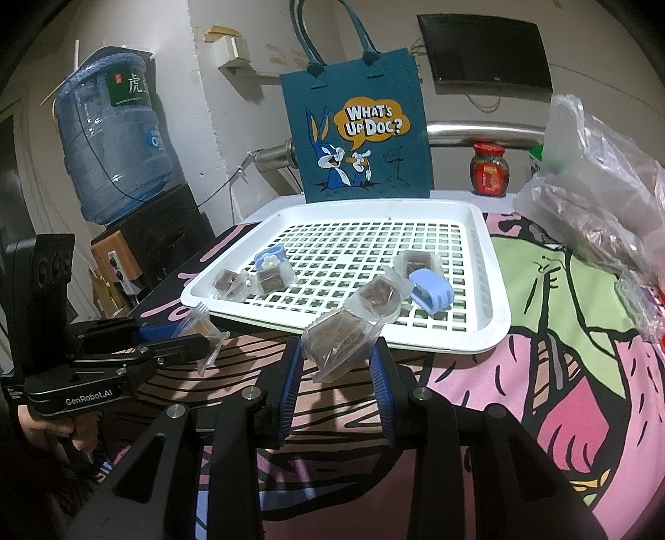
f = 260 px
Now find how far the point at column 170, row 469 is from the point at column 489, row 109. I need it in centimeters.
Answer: 172.7
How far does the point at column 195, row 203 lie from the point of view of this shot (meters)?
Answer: 0.540
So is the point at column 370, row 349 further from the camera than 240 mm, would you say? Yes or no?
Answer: no
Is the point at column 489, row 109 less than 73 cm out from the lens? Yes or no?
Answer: no
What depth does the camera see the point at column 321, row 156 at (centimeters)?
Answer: 46.9
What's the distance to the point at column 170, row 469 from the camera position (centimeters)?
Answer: 4.2
